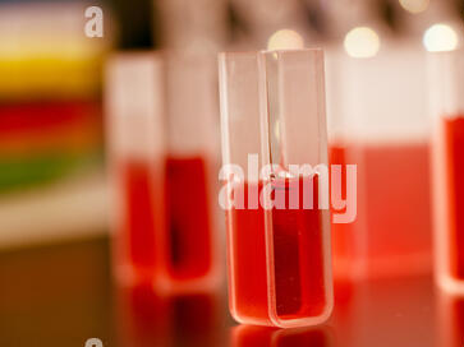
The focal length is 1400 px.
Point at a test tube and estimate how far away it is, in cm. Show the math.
Location: (276, 188)
Edges: (269, 52), (281, 325)
Size in pixels = √((281 - 269)² + (325 - 52)²) = 273 px
Actual size ≈ 4.4 cm
Distance = focal length × actual size / size in pixels = 1400 × 4.4 / 273 = 22.6 cm
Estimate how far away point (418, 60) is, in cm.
27.4
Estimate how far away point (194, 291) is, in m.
0.26
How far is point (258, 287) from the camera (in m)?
0.23
